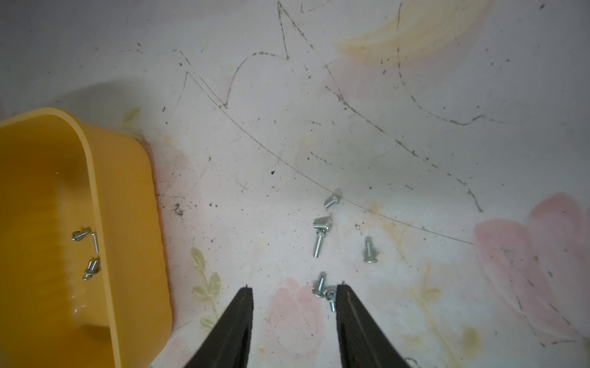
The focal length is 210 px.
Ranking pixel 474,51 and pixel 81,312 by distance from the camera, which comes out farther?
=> pixel 81,312
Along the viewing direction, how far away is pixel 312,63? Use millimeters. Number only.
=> 188
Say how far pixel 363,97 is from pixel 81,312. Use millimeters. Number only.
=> 393
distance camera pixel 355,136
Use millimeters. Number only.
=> 181
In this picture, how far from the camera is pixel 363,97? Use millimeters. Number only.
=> 179
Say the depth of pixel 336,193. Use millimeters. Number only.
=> 186
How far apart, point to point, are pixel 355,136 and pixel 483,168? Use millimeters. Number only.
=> 99
